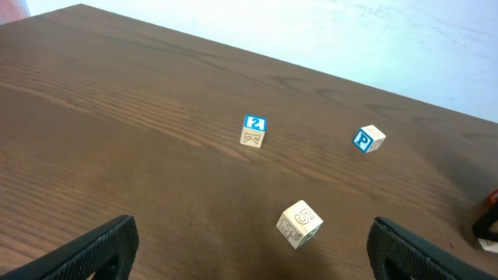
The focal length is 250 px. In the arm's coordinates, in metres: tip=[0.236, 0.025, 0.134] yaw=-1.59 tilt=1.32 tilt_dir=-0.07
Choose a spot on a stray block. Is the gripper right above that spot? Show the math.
Stray block: pixel (254, 123)
Going straight down, the gripper lands: below the picture
Error right in the picture ≈ 0.027 m
Error up in the picture ≈ 0.219 m
Picture right, in the arm's axes = (cos(yaw), sin(yaw)) = (cos(-1.59), sin(-1.59)) = (-0.019, -1.000)
Picture up, in the arm's axes = (-sin(yaw), cos(yaw)) = (1.000, -0.019)
Move = error right × picture right + error up × picture up = 0.027 × (-0.019, -1.000) + 0.219 × (1.000, -0.019) = (0.218, -0.031) m
Goal = tip + move = (0.236, 0.025) + (0.218, -0.031) = (0.454, -0.006) m
Distance to move = √(0.218² + (-0.031)²) = 0.220 m
Lined up (within 0.02 m)? 0.220 ≥ 0.02, so no
